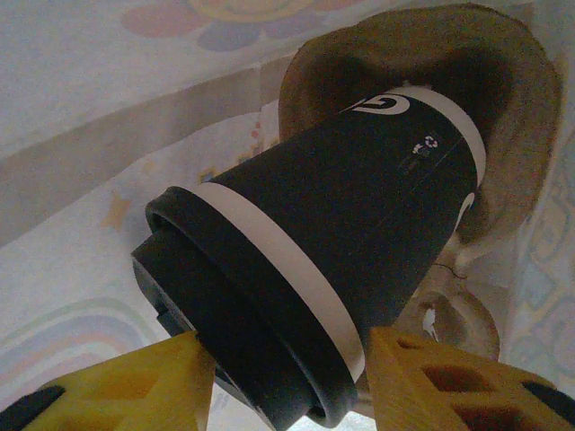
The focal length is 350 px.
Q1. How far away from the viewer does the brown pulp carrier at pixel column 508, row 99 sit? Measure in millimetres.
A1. about 147 millimetres

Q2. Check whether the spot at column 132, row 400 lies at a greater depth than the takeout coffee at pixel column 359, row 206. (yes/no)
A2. no

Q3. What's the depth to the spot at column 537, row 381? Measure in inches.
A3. about 2.5 inches

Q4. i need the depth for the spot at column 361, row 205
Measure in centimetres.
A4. about 10.2 centimetres

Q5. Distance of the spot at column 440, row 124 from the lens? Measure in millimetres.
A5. about 130 millimetres

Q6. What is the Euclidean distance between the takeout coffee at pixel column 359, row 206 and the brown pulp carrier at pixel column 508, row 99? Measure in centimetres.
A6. about 9.7 centimetres

